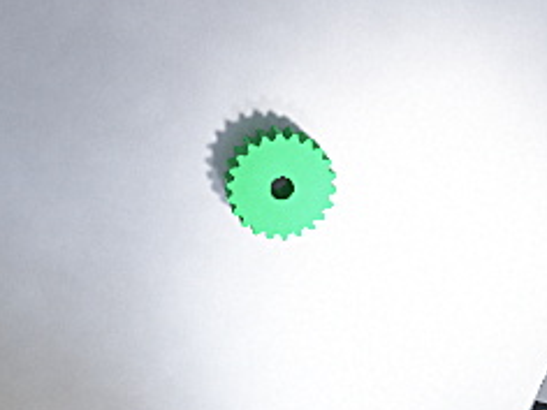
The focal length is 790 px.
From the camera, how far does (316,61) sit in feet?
1.159

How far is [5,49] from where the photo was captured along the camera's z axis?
1.092ft

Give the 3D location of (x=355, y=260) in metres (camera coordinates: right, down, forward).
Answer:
(0.039, 0.027, 0.383)

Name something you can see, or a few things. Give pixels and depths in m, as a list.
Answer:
- gear (293, 195): 0.349 m

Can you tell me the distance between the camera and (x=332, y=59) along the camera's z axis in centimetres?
35.4

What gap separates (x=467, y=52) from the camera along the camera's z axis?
1.186 feet

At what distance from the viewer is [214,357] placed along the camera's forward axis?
15.28 inches

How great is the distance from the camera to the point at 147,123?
13.80 inches

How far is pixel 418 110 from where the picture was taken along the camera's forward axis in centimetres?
36.6

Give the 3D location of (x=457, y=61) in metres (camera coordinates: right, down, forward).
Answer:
(0.081, -0.064, 0.362)

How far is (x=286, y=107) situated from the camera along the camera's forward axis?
0.357 meters
